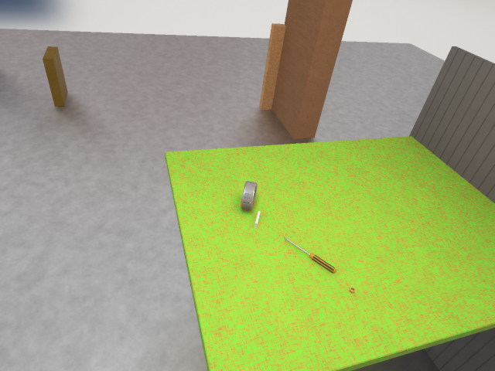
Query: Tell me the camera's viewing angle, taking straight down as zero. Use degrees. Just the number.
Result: 52
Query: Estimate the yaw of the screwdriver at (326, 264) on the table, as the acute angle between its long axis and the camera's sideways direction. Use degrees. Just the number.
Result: 40
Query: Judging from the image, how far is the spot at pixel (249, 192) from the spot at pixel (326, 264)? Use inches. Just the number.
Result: 11
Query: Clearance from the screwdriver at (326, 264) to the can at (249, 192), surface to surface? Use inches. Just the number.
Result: 5
